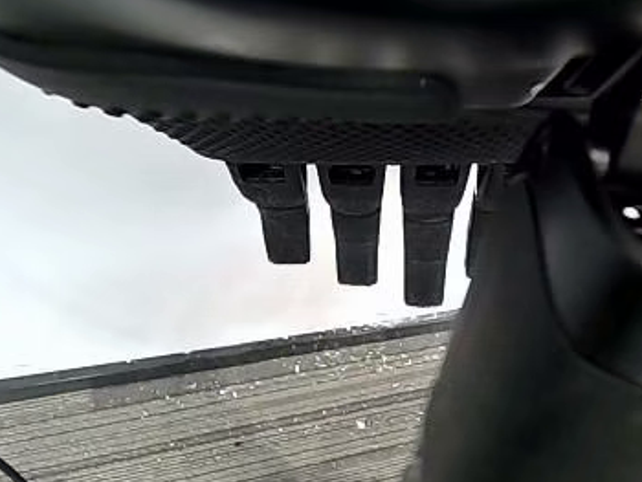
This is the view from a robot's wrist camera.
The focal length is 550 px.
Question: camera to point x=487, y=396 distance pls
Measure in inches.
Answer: Estimated at 2.7 in.

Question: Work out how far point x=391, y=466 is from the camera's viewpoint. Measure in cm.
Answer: Somewhere near 57.7 cm.

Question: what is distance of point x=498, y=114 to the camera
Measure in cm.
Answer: Approximately 7.6 cm.

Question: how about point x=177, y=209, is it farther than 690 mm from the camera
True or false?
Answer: False.

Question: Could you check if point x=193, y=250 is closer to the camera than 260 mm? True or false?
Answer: False.

